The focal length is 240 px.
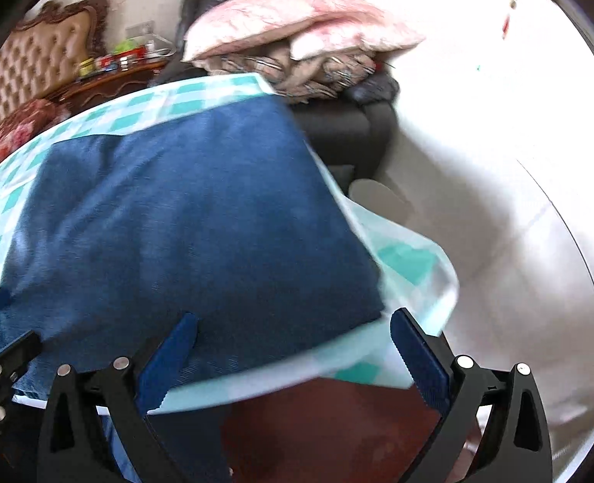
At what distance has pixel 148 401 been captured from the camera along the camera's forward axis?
6.0 cm

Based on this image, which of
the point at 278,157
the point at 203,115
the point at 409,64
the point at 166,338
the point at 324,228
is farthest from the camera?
the point at 409,64

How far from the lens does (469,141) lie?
21.91 inches

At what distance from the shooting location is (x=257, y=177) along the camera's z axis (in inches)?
6.28

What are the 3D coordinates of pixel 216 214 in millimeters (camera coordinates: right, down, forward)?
(-52, -18, 146)

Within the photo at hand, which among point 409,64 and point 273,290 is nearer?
point 273,290

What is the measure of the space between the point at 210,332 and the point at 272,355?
0.110 ft

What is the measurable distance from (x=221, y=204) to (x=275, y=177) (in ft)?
0.135

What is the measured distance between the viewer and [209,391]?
11.3cm

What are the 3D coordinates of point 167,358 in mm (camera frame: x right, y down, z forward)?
(-55, 49, 80)

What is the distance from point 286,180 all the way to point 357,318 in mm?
100

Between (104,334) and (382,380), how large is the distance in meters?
0.329

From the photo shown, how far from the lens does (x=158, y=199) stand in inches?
5.98

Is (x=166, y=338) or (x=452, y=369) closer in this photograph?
(x=452, y=369)

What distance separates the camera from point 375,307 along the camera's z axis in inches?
4.66

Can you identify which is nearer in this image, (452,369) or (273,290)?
(452,369)

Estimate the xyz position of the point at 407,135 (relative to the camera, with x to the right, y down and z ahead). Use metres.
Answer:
(0.438, -0.421, 0.802)

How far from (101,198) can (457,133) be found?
882mm

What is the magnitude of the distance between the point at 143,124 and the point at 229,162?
242mm

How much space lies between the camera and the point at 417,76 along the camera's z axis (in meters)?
0.641

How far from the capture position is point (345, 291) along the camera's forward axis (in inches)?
4.82

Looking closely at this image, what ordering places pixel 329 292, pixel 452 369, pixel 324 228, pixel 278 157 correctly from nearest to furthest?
pixel 452 369, pixel 329 292, pixel 324 228, pixel 278 157

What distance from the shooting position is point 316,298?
12.1 centimetres
